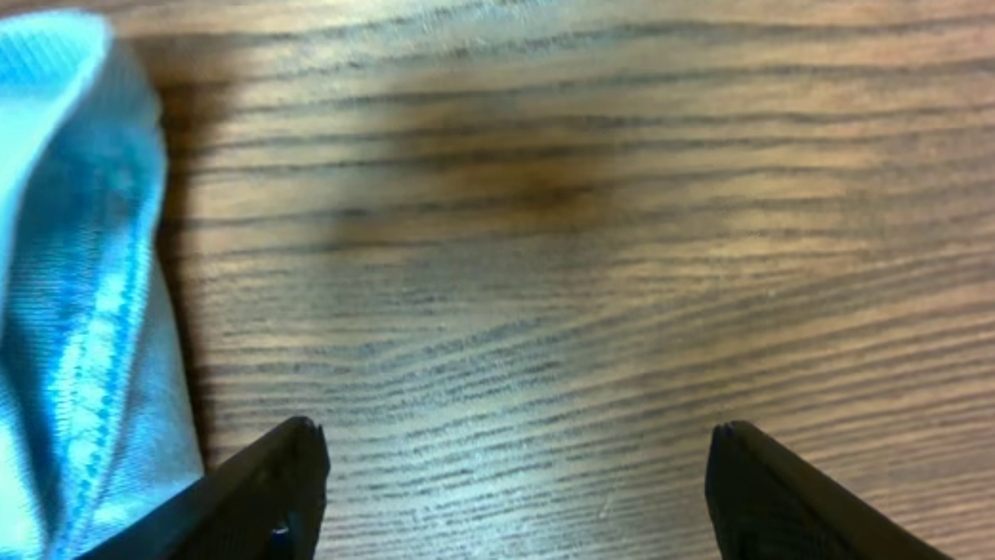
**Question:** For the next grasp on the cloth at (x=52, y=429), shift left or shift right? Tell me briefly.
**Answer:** Left for the cloth.

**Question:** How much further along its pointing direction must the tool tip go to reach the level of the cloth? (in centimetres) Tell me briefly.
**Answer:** Close to 1.7 centimetres.

